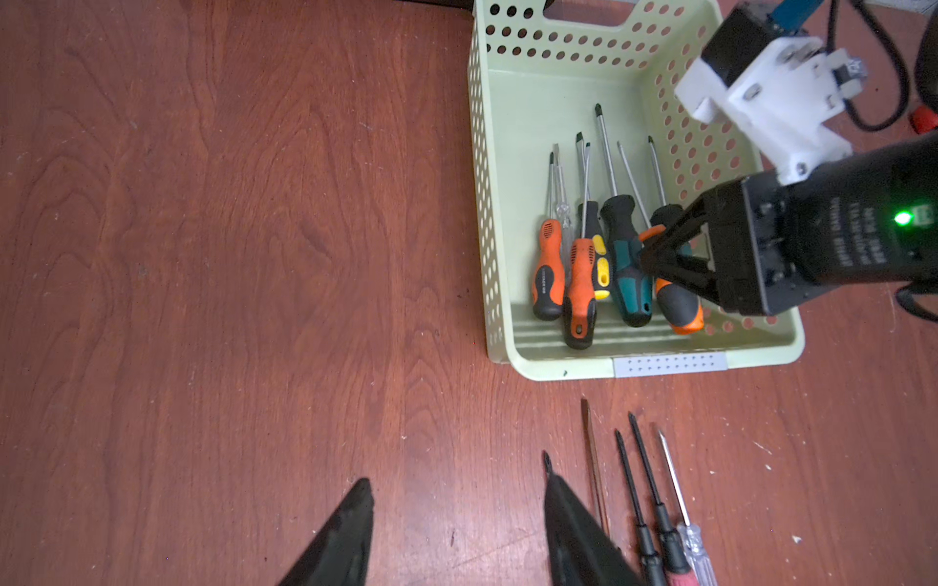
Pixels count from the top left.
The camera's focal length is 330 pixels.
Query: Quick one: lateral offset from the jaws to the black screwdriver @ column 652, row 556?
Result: That's 142 mm to the right.
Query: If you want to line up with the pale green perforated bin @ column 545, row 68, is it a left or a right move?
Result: From what I can see, right.
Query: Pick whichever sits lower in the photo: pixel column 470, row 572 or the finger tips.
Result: In the photo, pixel column 470, row 572 appears lower than the finger tips.
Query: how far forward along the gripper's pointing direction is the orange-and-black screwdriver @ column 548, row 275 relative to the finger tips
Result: 184 mm along the approach axis.
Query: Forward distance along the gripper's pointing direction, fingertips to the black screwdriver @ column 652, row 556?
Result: Roughly 75 mm ahead of the tips.
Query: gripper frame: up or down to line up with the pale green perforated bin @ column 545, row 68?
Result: Move up.
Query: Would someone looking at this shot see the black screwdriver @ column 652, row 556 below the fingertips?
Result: Yes.
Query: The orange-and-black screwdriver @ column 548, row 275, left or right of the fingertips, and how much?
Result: Estimate: 69 mm to the right.
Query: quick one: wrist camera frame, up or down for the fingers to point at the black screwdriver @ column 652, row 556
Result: Down, toward the black screwdriver @ column 652, row 556.
